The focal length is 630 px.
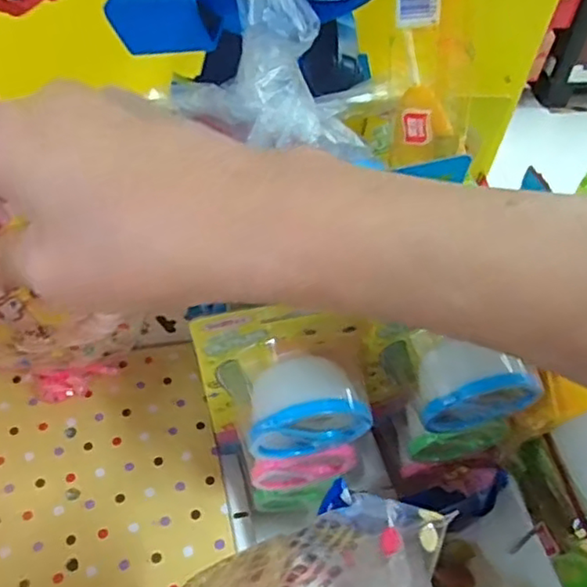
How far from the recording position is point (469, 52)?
0.278 metres

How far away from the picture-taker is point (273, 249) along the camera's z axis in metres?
0.168

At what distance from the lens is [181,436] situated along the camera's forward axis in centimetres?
34.4

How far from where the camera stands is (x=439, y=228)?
17.2 cm

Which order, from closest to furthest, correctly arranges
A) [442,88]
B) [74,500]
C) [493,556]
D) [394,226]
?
[394,226], [442,88], [74,500], [493,556]

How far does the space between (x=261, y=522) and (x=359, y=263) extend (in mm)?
223

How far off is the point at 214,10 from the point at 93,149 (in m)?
0.118

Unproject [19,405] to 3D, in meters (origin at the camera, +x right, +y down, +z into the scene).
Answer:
(-0.155, 0.063, 0.346)

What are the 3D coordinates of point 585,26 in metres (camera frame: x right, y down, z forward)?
(1.109, -1.021, 2.417)

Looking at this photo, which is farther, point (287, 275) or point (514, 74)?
point (514, 74)

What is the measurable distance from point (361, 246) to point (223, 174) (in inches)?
1.72

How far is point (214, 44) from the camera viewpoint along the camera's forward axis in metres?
0.270

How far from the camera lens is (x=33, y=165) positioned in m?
0.176

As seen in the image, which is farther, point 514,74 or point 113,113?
point 514,74

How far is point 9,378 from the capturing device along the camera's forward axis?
0.354m

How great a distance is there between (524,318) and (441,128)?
0.455 ft

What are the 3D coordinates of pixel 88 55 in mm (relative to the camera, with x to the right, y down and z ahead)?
(-89, -103, 260)

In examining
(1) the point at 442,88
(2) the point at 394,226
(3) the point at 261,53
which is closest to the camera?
(2) the point at 394,226

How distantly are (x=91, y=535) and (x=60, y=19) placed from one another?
0.241 m

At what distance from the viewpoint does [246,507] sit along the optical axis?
13.69 inches

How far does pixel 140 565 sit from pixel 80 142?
0.702 feet

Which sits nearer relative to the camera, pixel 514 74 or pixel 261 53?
pixel 261 53

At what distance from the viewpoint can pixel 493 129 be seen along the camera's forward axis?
34.4cm
